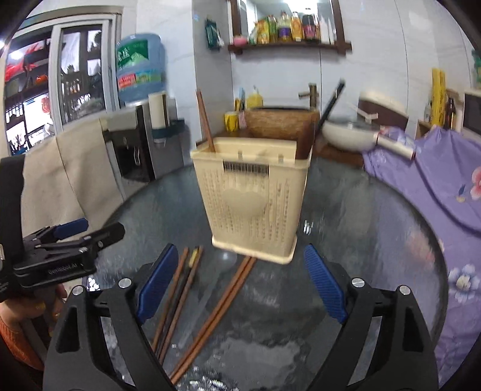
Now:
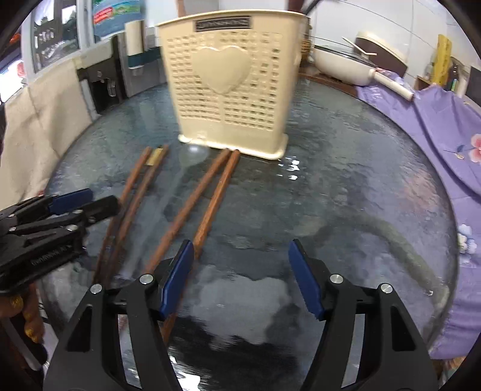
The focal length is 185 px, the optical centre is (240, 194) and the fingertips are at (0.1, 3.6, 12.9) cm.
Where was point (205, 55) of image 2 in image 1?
[232, 194]
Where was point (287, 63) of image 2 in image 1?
[295, 197]
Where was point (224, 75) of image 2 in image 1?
[247, 208]
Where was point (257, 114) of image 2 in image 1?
[273, 233]
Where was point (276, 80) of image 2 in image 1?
[286, 211]
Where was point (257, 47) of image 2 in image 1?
[272, 189]
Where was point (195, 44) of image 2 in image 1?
[224, 182]
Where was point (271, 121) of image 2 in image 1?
[283, 237]
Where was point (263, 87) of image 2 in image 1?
[277, 216]
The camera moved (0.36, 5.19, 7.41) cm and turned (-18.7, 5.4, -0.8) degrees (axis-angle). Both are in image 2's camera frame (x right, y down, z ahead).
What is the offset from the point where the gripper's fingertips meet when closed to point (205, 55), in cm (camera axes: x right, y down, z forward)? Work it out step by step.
Same point in image 1: (232, 194)
Lens distortion: too large to triangulate
Depth: about 13.4 cm
Right of the camera: about -3.2 cm
Down from the camera: about -12.8 cm
From the fingertips = (right, down, depth) - fingertips = (-3.2, -12.8, 13.4) - (0.1, 3.6, 12.9) = (-3.3, -16.4, 0.5) cm
Between the fingers? no
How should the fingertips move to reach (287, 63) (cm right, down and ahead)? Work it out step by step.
Same point in image 1: (295, 197)
Lens distortion: too large to triangulate
Depth: about 12.2 cm
Right of the camera: about 3.9 cm
Down from the camera: about -10.9 cm
From the fingertips = (right, down, depth) - fingertips = (3.9, -10.9, 12.2) - (0.1, 3.6, 12.9) = (3.8, -14.5, -0.7) cm
Between the fingers? no
